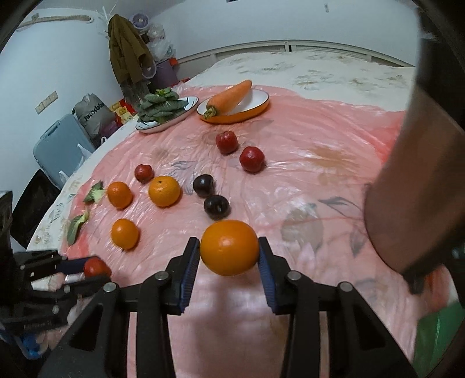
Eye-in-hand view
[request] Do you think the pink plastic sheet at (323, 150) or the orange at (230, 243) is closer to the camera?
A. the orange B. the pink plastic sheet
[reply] A
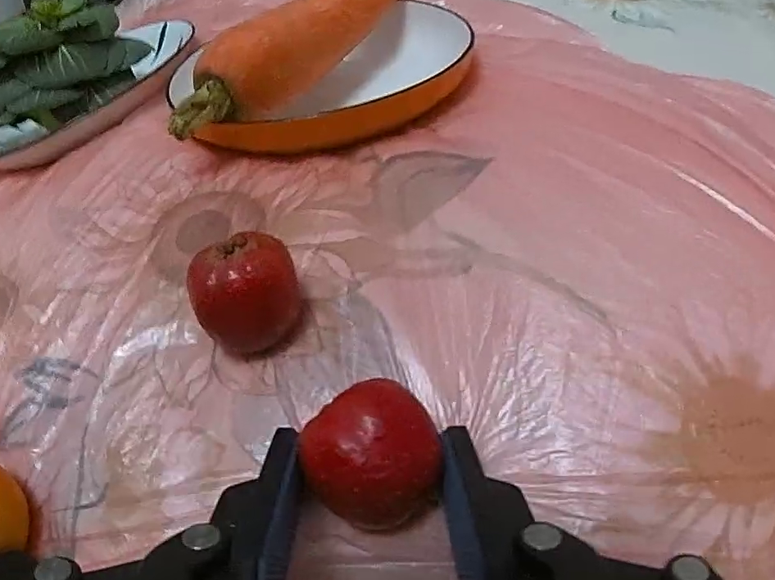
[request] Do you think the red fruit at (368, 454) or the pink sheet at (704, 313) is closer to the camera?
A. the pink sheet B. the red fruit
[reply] B
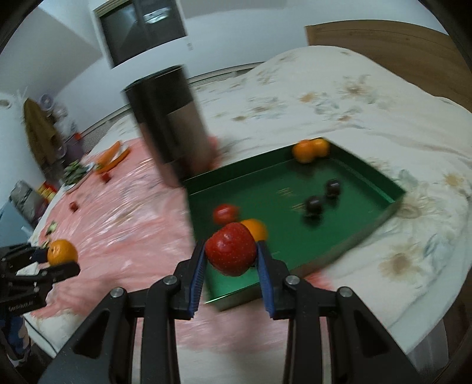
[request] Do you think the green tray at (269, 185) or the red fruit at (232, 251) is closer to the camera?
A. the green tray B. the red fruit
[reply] B
